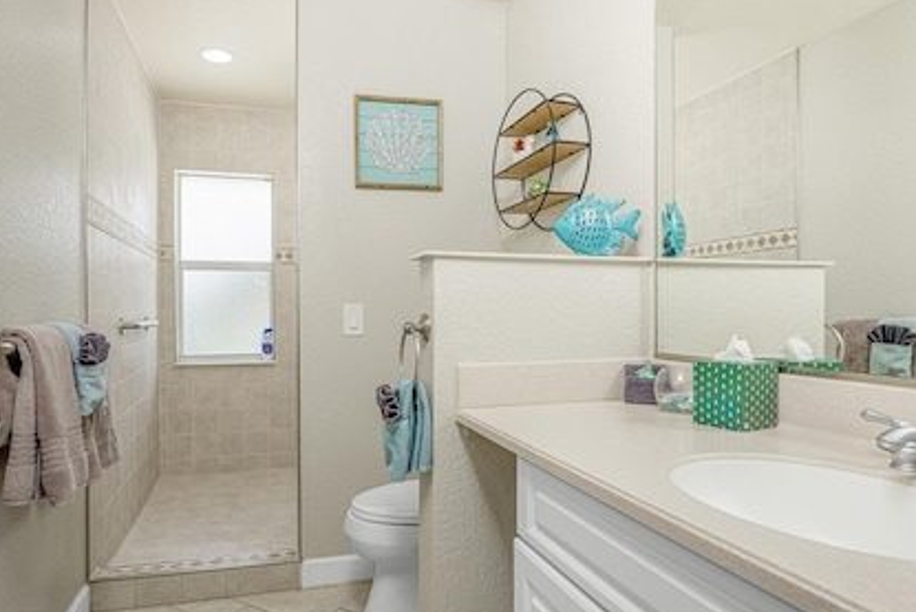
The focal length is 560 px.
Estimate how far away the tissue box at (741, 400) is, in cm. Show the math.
Endpoints: (693, 395), (779, 395)
True span ≈ 17.2 cm
Span in the image = 779 - 693 = 86 px
Depth = focal length · true span / span in the image = 560 · 17.2 / 86 = 112.0 cm
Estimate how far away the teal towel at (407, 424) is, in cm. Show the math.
Endpoints: (405, 378), (405, 479)
True span ≈ 24.7 cm
Span in the image = 479 - 378 = 101 px
Depth = focal length · true span / span in the image = 560 · 24.7 / 101 = 137.0 cm
